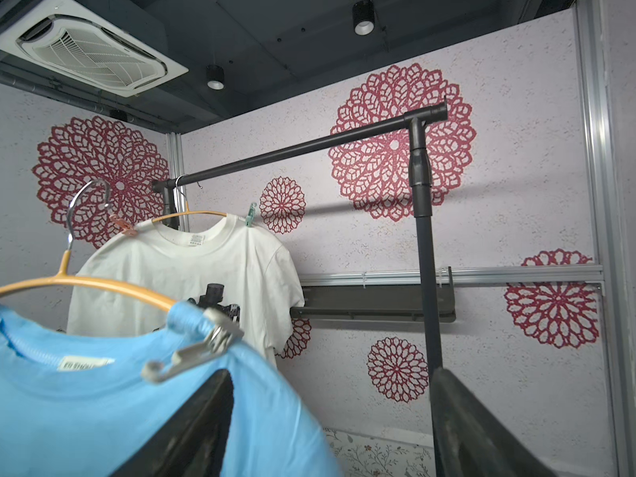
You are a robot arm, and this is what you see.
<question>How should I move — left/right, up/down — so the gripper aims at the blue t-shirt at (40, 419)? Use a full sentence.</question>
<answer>In its own frame, the gripper should go toward the blue t-shirt by 220 mm left and 118 mm down.</answer>
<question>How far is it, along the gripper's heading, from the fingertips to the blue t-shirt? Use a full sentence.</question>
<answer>The along-axis distance from the fingertips to the blue t-shirt works out to 56 mm.</answer>
